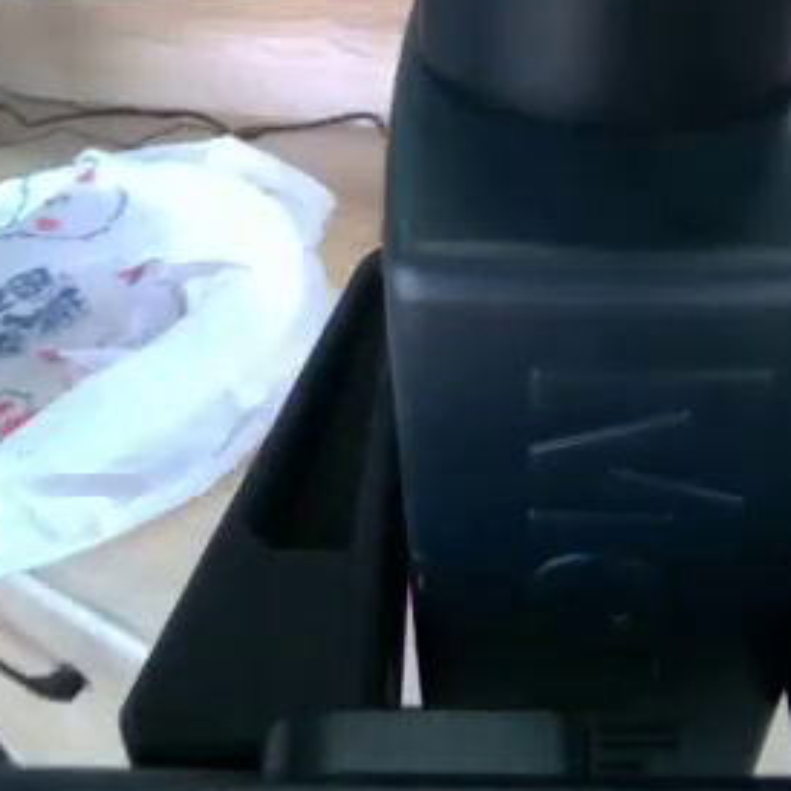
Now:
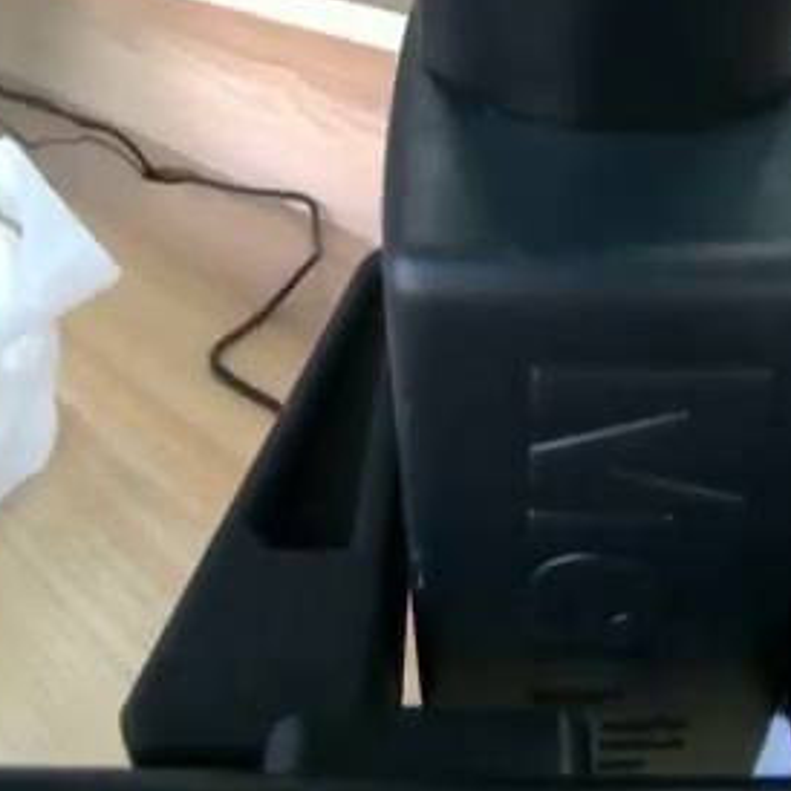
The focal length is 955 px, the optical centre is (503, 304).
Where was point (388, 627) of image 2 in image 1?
on the gripper
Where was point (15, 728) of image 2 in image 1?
hidden
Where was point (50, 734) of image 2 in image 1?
hidden
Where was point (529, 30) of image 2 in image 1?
on the gripper
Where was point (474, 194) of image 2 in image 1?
on the gripper
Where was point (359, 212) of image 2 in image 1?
hidden
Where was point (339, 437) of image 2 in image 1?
on the gripper
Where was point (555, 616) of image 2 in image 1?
on the gripper
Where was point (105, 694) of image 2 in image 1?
hidden
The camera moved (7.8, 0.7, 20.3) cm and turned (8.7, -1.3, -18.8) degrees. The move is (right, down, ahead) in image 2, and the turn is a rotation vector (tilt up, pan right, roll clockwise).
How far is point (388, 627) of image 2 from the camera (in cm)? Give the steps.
Match in image 1: it moves with the camera, so can't triangulate
Estimated depth ≈ 7.8 cm
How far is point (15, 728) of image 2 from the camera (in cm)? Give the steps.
Match in image 1: hidden, so can't triangulate
Estimated depth ≈ 26.6 cm
